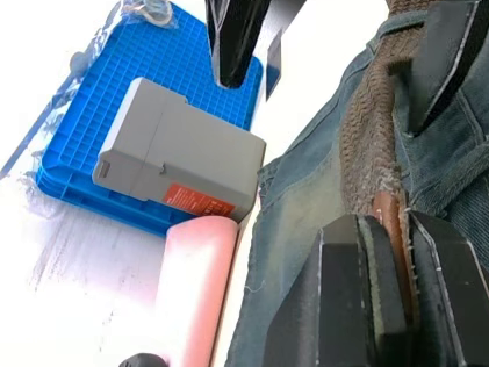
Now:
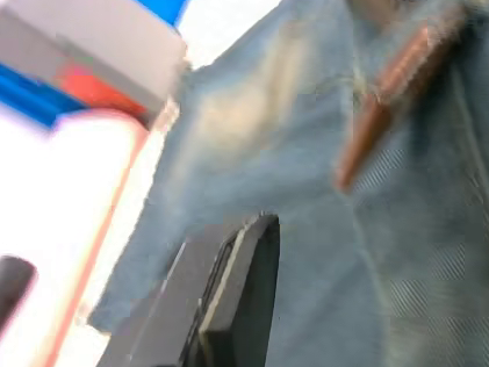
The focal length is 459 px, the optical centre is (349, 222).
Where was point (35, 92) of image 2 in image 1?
[147, 210]
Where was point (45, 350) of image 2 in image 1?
out of view
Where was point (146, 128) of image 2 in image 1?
[241, 226]
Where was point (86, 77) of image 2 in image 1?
[187, 191]
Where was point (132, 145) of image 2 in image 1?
[232, 243]
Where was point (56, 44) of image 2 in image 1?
[161, 170]
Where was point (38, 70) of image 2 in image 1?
[149, 193]
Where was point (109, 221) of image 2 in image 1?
[222, 316]
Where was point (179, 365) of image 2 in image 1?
on the gripper
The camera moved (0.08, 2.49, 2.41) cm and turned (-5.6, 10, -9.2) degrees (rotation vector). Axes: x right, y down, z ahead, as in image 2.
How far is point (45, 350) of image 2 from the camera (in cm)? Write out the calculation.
Match in image 1: out of view, so can't triangulate
Estimated depth ≈ 37.2 cm
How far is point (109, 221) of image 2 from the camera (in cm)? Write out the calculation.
Match in image 1: (222, 316)
Lens distortion: small
Without the rotation = (222, 316) rotated by (5.6, -10, 9.2) degrees = (122, 246)
Parallax in y = 246 - 221 = 25 px
Pixels from centre = 246 - 222 = 24 px
Depth = (focal length · move down - pixels from centre · move ahead) / parallax = (459 · 2.49 - 24 · 2.41) / 25 = (1142.91 - 57.84) / 25 = 1085.07 / 25 = 43.4 cm
